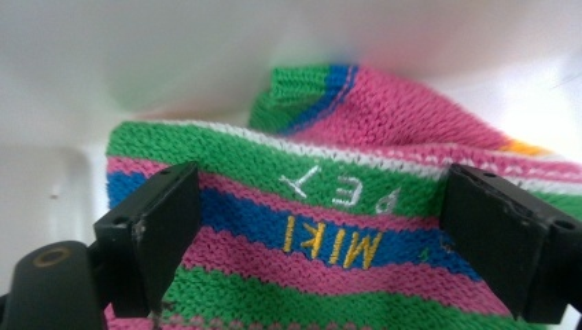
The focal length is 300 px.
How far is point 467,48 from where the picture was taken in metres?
0.111

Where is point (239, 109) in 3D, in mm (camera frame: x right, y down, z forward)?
(-21, -23, 123)

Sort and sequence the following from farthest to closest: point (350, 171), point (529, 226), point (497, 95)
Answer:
1. point (497, 95)
2. point (350, 171)
3. point (529, 226)

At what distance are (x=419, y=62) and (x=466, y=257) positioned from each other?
0.072 metres

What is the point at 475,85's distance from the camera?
13.0 centimetres

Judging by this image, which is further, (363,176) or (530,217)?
(363,176)

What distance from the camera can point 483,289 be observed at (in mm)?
90

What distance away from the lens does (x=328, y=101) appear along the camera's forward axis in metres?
0.103

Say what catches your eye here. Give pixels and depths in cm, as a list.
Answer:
- striped knitted cloth [330, 275]: 9.1 cm

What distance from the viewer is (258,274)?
0.094m

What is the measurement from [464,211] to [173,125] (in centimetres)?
8.9

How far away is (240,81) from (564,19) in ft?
0.382

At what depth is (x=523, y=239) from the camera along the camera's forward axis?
0.063 meters

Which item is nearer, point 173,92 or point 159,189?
point 159,189

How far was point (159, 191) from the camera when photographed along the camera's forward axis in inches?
2.83

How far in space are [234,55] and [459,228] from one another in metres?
0.083

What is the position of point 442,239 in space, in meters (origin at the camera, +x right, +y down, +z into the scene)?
(0.046, 0.023, 0.090)

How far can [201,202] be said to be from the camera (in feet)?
0.294
